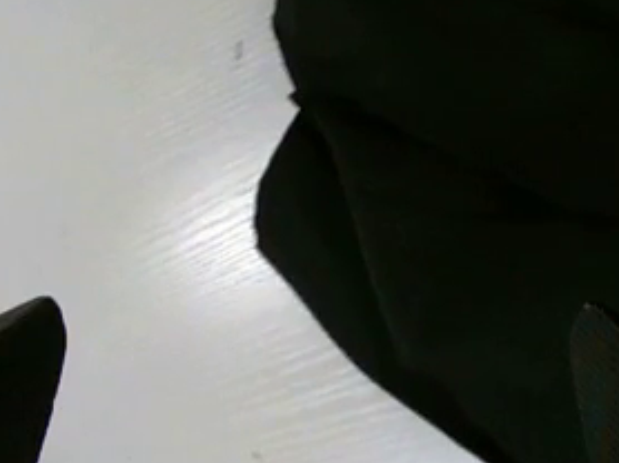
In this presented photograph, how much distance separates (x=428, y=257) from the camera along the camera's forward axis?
29.1cm

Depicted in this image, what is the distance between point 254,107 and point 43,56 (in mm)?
99

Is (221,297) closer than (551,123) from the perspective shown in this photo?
No

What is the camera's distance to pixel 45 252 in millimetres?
381

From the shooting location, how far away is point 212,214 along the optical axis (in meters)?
0.341

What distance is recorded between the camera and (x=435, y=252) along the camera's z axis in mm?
290

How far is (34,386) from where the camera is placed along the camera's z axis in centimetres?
14.0

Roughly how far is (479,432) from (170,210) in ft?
0.478

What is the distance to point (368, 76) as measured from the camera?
0.292 meters

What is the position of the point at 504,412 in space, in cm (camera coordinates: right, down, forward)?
(6.6, 6.1, 29.3)

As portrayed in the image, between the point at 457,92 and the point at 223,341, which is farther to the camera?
the point at 223,341

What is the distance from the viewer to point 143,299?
0.363m

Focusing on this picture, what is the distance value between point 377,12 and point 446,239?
3.09 inches

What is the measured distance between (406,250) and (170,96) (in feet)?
0.370

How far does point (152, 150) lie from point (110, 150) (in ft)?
0.067

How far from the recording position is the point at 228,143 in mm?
331

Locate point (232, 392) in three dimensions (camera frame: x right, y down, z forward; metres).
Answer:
(-0.030, 0.064, 0.354)

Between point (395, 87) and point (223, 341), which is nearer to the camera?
point (395, 87)

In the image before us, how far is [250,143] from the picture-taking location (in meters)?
0.327

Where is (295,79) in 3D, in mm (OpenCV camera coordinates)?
(-5, -54, 309)

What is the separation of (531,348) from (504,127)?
7.2 centimetres
